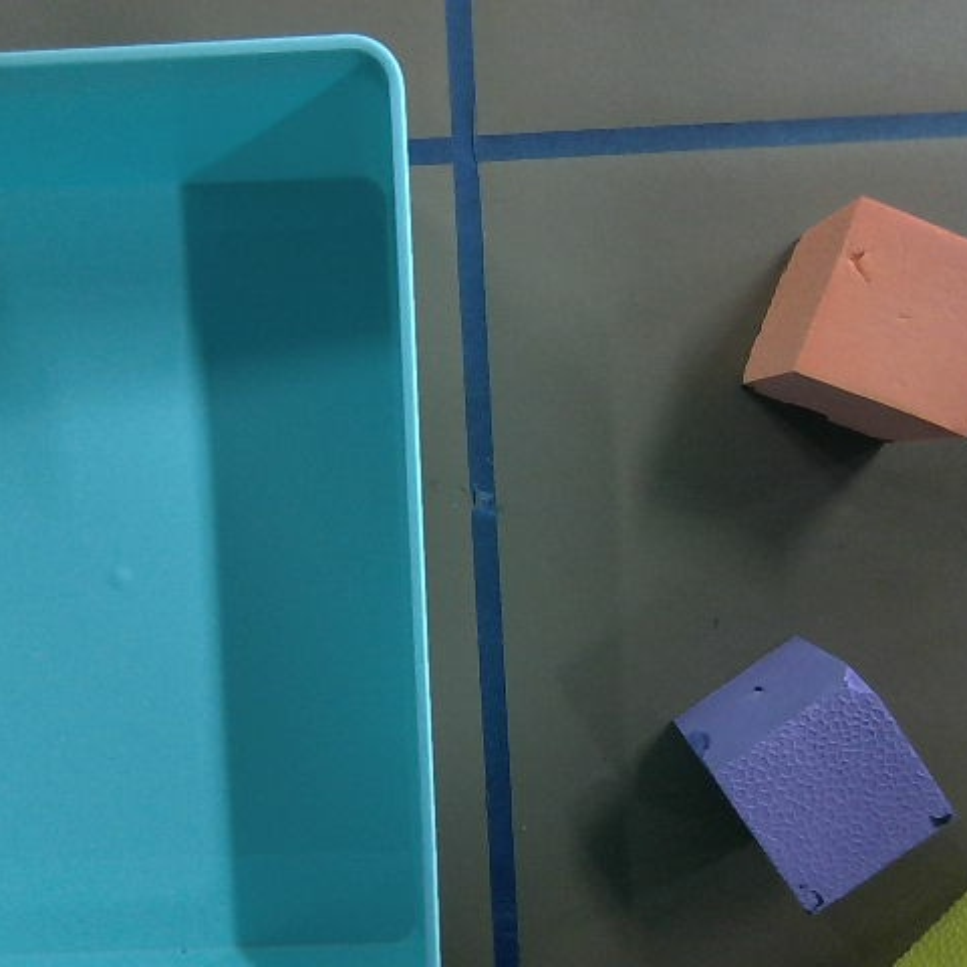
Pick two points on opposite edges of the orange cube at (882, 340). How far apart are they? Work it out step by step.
True size: about 7.4 cm
Edge pixels: (848, 426), (929, 224)
Size in the image = sqrt((929 - 848)^2 + (426 - 224)^2) = 218 px
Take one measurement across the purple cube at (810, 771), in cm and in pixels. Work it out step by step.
True size: about 5.9 cm
Edge pixels: (744, 819), (891, 715)
Size in the image = sqrt((891 - 744)^2 + (819 - 715)^2) = 180 px
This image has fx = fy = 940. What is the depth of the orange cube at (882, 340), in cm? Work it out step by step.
Distance from the camera = focal length * true size / size in the image = 940 * 7.4 / 218 = 31.9 cm
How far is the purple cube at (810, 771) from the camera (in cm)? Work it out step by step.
Distance from the camera = focal length * true size / size in the image = 940 * 5.9 / 180 = 30.8 cm
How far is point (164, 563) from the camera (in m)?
0.36
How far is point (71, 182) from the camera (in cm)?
35.2
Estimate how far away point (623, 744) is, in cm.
36.9
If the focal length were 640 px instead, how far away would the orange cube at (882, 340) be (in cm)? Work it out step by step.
Distance from the camera = focal length * true size / size in the image = 640 * 7.4 / 218 = 21.7 cm
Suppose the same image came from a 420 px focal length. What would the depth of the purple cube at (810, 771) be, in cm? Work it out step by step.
Distance from the camera = focal length * true size / size in the image = 420 * 5.9 / 180 = 13.8 cm
